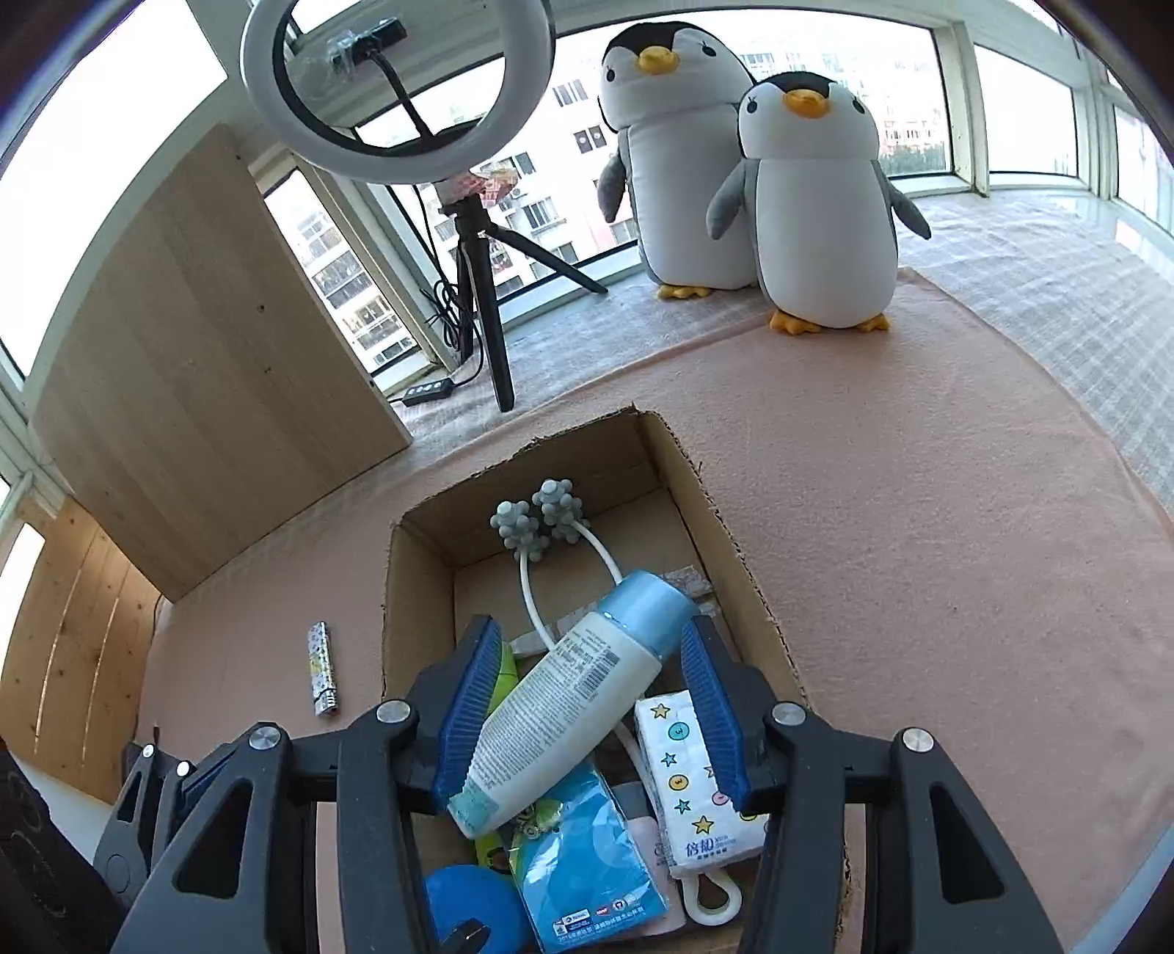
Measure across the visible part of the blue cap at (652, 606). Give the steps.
True span: about 2.7 cm
Edges: (630, 636), (670, 585)
Apparent span = sqrt((670 - 630)^2 + (636 - 585)^2) = 65 px
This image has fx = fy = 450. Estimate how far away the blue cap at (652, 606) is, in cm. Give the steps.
Distance = focal length * true span / apparent span = 450 * 2.7 / 65 = 18.7 cm
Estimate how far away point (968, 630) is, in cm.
16.0
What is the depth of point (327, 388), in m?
0.374
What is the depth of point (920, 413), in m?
0.239
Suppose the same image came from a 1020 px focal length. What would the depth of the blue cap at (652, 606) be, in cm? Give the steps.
Distance = focal length * true span / apparent span = 1020 * 2.7 / 65 = 42.4 cm
